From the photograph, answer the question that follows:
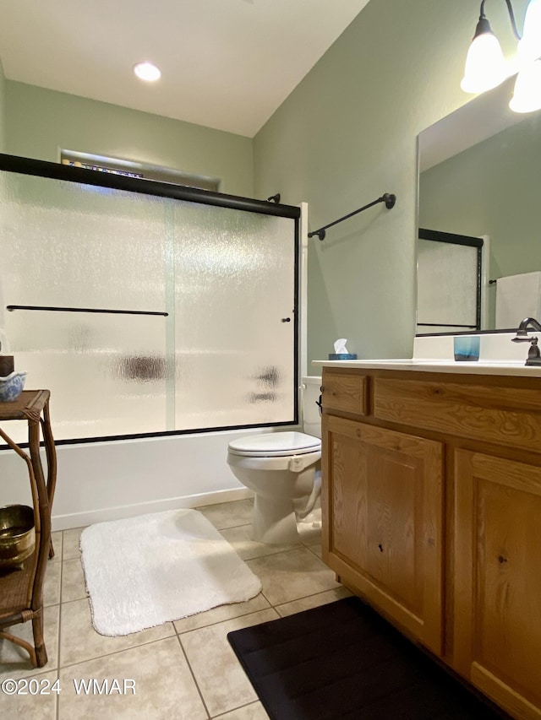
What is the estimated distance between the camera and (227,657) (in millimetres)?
1126

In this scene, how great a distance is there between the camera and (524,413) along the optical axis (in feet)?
2.58

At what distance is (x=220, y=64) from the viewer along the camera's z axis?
93.4 inches

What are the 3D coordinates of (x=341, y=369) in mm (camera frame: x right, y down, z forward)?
(238, 31, 1337)

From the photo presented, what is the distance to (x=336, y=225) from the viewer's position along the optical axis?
221 centimetres

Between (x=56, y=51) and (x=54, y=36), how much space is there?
0.37ft

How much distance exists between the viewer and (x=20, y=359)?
1919 millimetres

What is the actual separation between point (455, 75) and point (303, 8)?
0.98 metres

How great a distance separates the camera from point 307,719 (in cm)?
93

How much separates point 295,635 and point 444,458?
2.39 ft

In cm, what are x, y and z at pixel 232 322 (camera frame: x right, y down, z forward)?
(-23, -23, 239)

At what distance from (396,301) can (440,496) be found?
41.5 inches

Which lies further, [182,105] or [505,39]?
[182,105]

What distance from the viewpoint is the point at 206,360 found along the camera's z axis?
7.64 feet

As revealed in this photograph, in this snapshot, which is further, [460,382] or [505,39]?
[505,39]

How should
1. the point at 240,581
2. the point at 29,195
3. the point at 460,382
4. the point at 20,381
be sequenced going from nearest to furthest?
the point at 460,382 → the point at 20,381 → the point at 240,581 → the point at 29,195

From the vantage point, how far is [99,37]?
2168 millimetres

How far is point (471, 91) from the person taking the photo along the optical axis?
1.39m

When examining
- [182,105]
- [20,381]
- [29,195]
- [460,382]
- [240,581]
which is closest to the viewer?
[460,382]

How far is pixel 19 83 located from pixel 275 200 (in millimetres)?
1758

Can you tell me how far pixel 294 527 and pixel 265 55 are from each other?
2.59 m

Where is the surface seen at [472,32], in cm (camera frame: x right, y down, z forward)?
(74, -120, 144)

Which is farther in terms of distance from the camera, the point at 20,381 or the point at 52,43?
the point at 52,43
